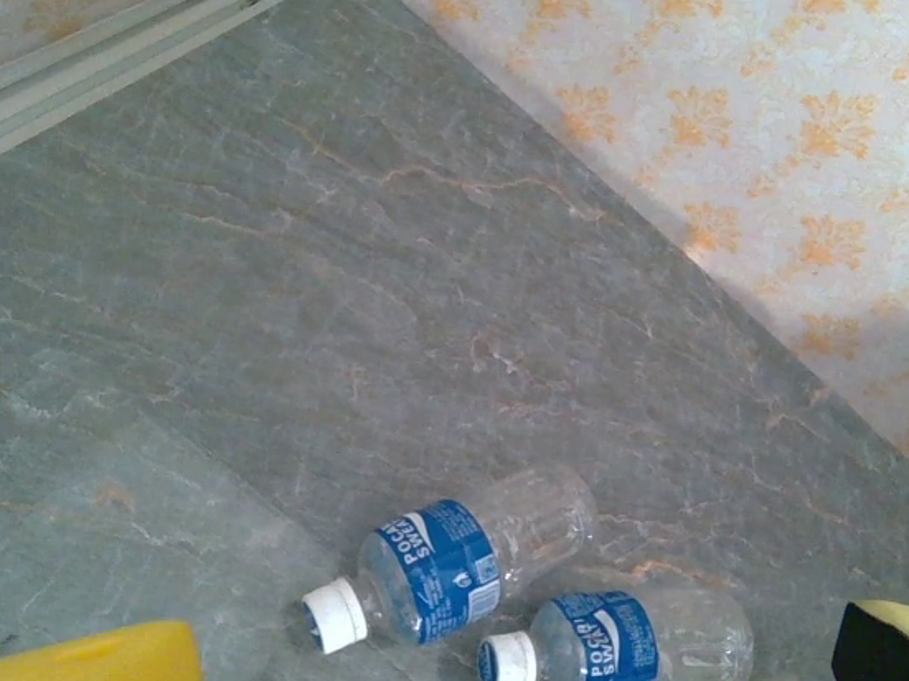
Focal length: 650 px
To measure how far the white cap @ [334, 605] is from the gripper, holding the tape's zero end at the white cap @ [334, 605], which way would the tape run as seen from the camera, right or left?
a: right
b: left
a: right
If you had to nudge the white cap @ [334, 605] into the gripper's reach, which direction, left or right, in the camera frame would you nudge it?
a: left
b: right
b: right
